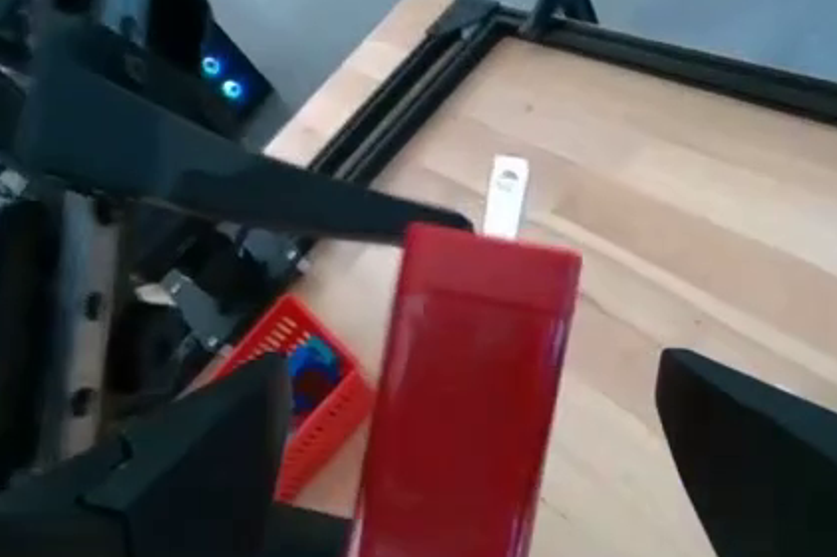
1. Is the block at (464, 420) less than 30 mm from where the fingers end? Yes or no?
Yes.
